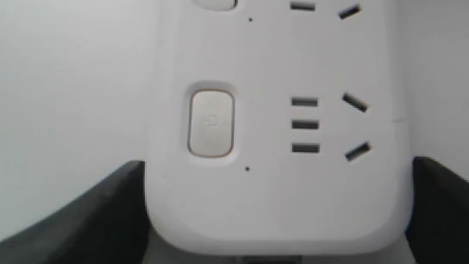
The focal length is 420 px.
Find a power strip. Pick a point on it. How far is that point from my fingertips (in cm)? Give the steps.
Where the fingertips would meet: pixel (280, 207), depth ≈ 12.0 cm
Power strip: pixel (278, 156), depth ≈ 10.7 cm
Forward = object depth - fingertip depth = 10.7 - 12.0 = -1.3 cm
Right of the fingertips ≈ 0.0 cm
Down from the fingertips ≈ -1.6 cm
Distance = √(forward² + right² + down²) = √((-1.3)² + 0.0² + (-1.6)²) = 2.1 cm
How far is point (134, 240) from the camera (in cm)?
11.0
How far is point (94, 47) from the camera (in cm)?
14.0
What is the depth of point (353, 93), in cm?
11.6
